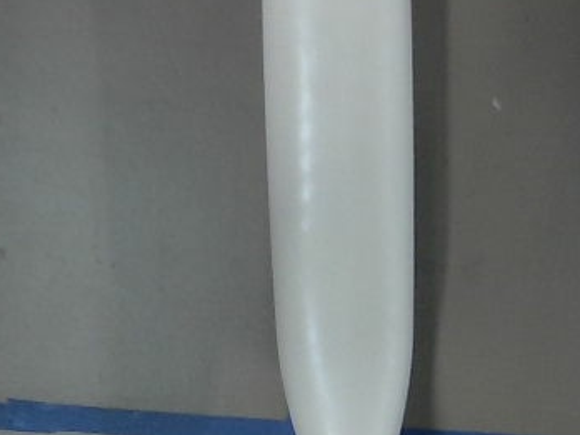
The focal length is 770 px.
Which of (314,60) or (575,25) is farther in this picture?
(575,25)

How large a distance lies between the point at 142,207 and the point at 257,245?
0.042 metres

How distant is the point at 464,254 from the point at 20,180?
15.4 centimetres

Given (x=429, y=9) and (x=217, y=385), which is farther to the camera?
(x=217, y=385)

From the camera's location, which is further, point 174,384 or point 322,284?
point 174,384

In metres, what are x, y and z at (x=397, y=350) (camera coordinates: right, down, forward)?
(0.030, 0.037, 0.217)

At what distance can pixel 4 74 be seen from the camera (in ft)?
0.826

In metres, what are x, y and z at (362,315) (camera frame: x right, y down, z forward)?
(0.020, 0.027, 0.212)

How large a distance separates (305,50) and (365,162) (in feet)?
0.110

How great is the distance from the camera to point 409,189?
21.3cm

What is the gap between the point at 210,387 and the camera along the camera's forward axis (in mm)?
274

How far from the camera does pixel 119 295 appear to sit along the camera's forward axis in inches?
10.51

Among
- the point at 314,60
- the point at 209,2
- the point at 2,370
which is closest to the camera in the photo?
the point at 314,60

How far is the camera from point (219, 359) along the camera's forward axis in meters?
0.272

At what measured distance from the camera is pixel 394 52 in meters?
0.203

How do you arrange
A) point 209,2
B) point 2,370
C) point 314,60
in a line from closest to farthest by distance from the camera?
point 314,60, point 209,2, point 2,370

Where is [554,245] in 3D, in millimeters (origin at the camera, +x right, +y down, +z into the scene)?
(91, 10, 270)

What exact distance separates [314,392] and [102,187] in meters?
0.103

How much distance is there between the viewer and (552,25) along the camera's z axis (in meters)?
0.256

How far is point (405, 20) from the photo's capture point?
205mm

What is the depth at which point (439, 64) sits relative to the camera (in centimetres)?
25.6

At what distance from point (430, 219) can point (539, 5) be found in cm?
7.9

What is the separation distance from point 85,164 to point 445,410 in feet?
0.501
